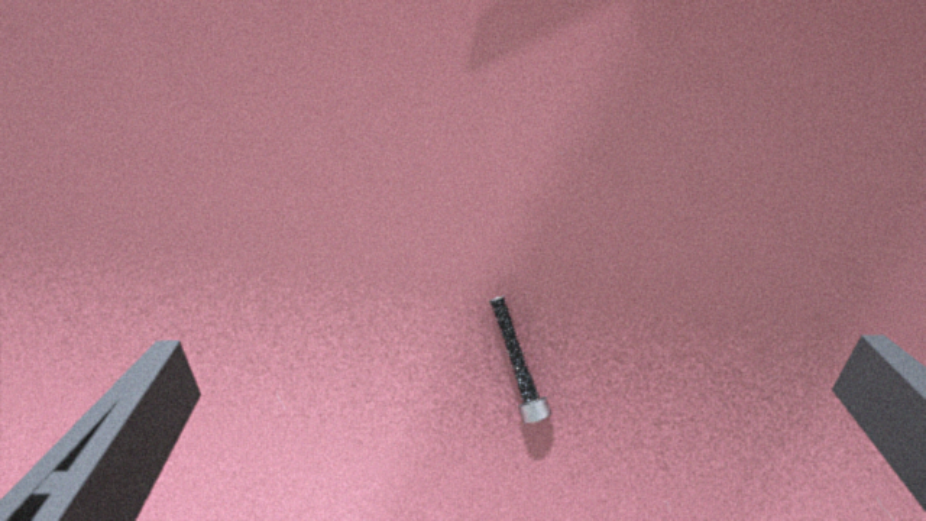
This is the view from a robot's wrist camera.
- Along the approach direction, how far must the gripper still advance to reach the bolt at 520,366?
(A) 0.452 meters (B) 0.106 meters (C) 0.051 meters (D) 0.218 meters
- (C)
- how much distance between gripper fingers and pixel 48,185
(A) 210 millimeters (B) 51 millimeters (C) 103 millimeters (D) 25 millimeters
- (A)
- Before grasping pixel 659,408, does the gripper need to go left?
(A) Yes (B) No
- (B)
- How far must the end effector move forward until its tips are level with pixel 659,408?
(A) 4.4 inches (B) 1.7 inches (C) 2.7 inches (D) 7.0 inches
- (B)
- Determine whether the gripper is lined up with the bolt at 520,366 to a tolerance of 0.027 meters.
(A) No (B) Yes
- (A)
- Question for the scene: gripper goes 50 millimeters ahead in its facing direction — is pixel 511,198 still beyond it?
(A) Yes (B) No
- (A)
